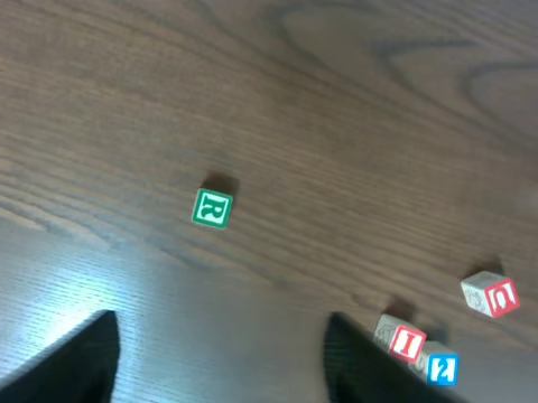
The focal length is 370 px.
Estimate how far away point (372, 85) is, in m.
0.353
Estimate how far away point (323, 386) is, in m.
0.363
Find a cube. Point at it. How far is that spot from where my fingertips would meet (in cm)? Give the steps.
Where the fingertips would meet: pixel (214, 330), depth: about 9.5 cm
Cube: pixel (488, 287), depth: about 34.0 cm
Forward = object depth - fingertip depth = 34.0 - 9.5 = 24.5 cm
Right of the fingertips: about 25.6 cm
Down from the fingertips: about 4.7 cm
Straight-line distance = sqrt(forward^2 + right^2 + down^2) = sqrt(24.5^2 + 25.6^2 + 4.7^2) = 35.7 cm
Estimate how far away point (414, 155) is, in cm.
36.0
